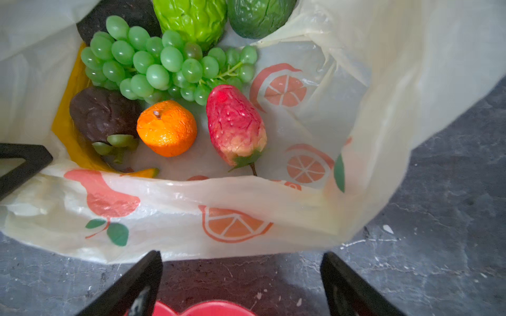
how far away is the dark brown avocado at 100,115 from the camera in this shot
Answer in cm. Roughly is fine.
16cm
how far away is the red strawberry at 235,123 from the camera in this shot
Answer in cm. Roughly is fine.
15cm
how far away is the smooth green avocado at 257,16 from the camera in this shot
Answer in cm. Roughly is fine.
17cm
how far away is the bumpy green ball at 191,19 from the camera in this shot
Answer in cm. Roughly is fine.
16cm
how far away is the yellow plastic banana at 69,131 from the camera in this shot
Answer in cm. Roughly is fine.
18cm
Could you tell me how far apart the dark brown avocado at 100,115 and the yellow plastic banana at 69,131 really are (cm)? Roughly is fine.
4cm
